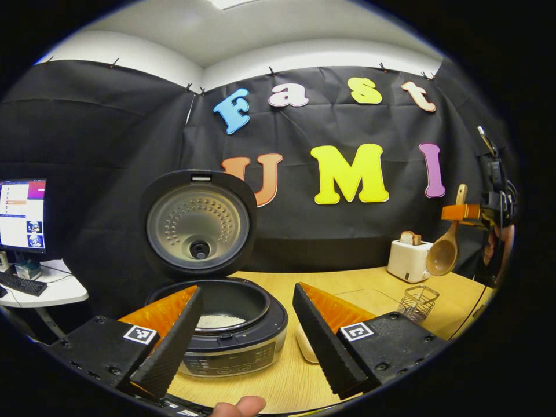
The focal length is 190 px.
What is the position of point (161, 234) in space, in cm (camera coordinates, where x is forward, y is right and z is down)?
(29.3, -21.5, 5.5)

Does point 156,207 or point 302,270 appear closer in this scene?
point 156,207

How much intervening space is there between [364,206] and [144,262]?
3.633ft

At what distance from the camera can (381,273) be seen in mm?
682

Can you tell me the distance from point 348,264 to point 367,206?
306 mm

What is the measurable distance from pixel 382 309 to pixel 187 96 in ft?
5.296

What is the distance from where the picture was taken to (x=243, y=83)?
91.7 centimetres

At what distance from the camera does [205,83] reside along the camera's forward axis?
1065mm

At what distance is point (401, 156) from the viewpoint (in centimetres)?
67.0

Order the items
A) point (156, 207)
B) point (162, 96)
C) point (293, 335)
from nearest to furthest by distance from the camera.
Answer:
point (156, 207) → point (293, 335) → point (162, 96)

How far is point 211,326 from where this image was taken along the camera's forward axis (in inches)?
11.36

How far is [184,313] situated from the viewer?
88 millimetres

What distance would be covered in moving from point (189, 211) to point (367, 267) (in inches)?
31.66

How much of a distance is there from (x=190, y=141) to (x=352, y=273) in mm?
1174

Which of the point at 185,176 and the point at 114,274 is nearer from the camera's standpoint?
the point at 185,176

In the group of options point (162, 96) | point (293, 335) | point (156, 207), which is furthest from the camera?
point (162, 96)

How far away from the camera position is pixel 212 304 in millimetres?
338

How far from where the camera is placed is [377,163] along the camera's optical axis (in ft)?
2.308

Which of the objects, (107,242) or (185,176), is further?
(107,242)

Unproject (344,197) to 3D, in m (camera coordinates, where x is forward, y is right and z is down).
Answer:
(0.751, 0.287, -0.054)

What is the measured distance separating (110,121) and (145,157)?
1.036 ft

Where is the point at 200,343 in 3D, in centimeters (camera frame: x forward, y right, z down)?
(15.0, -8.3, 18.5)

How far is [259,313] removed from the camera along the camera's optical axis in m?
0.228
